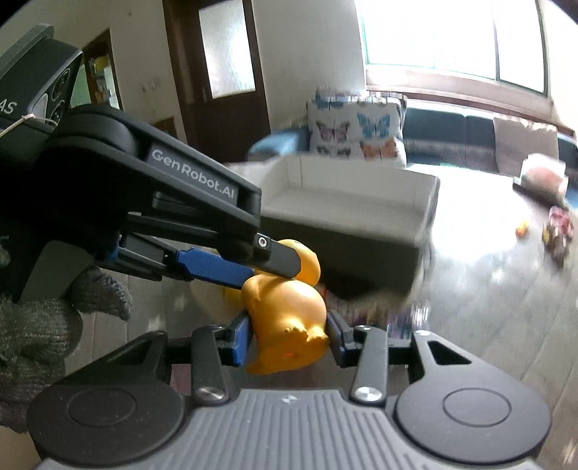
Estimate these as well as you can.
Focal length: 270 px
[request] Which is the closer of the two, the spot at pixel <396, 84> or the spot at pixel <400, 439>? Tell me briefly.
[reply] Looks like the spot at pixel <400, 439>.
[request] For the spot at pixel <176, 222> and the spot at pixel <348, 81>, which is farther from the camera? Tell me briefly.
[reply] The spot at pixel <348, 81>, I'd say.
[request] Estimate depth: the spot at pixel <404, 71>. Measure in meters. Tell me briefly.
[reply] 1.90 m or so.
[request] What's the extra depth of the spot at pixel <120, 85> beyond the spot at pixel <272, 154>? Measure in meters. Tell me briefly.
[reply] Just about 0.73 m.
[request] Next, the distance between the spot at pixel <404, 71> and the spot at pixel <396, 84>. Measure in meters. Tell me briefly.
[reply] Just about 0.17 m.
